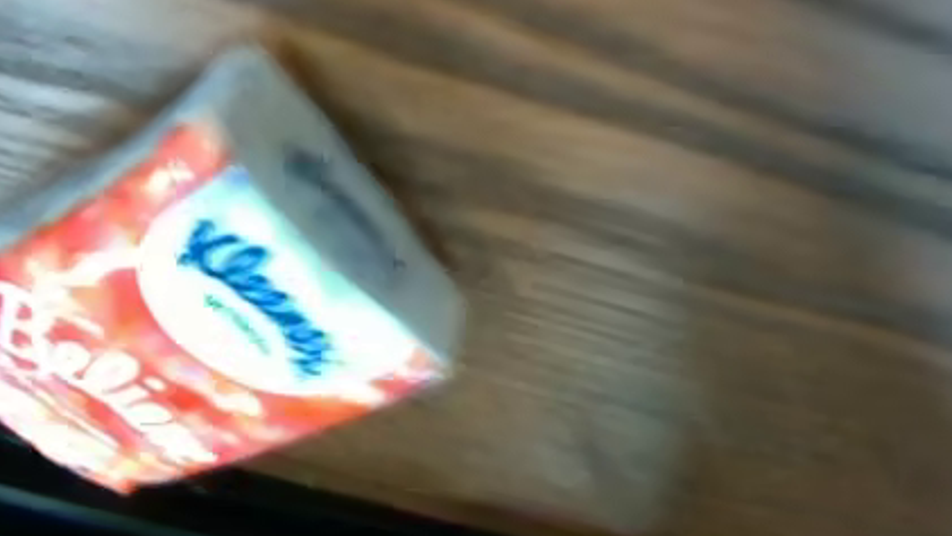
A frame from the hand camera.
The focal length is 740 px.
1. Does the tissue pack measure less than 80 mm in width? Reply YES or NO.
YES
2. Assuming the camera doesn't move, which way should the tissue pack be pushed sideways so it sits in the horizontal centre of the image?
right
